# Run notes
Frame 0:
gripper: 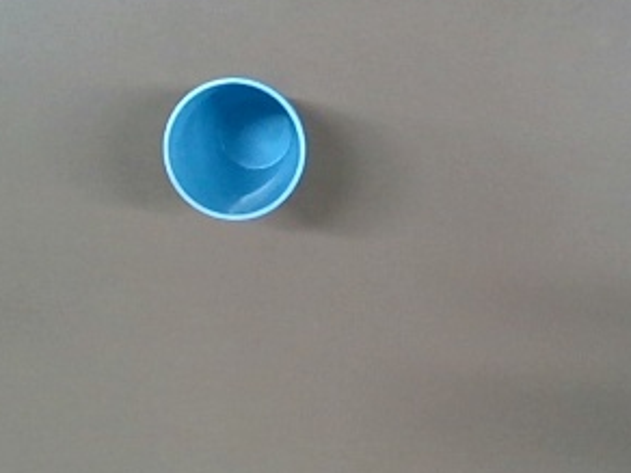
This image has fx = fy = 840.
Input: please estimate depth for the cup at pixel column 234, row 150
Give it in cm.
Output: 56.6 centimeters
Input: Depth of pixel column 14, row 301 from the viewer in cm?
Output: 60.3 centimeters
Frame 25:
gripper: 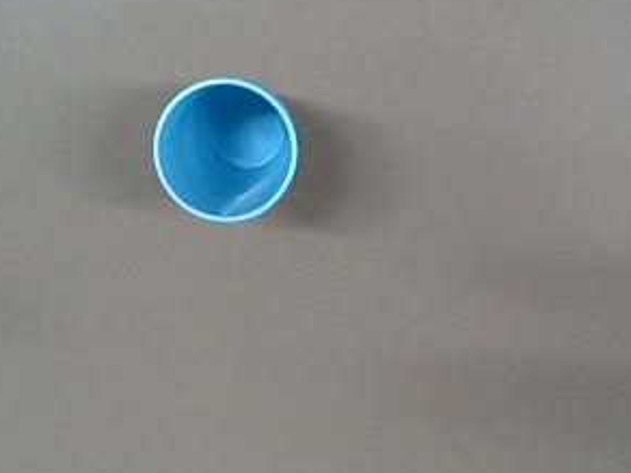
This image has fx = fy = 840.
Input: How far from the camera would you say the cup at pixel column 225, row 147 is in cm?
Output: 56.1 centimeters
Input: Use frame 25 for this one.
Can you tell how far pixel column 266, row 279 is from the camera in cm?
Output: 58.7 centimeters
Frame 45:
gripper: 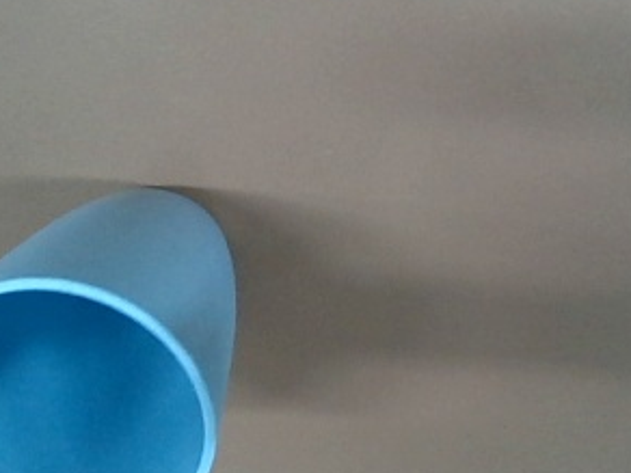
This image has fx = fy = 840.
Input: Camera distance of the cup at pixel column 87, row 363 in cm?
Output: 28.7 centimeters
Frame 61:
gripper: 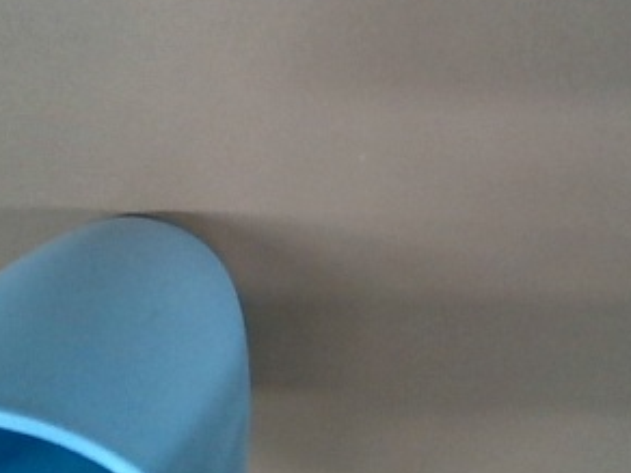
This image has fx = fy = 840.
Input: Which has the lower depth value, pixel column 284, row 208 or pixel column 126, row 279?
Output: pixel column 126, row 279
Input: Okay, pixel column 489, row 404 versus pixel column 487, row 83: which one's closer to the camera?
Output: pixel column 487, row 83
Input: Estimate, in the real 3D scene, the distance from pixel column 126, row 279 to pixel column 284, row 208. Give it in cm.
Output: 5.5 centimeters
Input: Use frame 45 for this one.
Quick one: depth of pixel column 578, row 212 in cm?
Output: 29.1 centimeters
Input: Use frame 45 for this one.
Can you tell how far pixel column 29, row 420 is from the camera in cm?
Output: 25.9 centimeters
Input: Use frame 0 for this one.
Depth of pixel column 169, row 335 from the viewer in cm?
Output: 60.3 centimeters
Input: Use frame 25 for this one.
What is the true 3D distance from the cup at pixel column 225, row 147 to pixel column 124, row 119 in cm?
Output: 7.1 centimeters
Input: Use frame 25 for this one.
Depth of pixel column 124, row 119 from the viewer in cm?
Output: 56.6 centimeters
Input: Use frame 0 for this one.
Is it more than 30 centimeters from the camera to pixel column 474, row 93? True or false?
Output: true
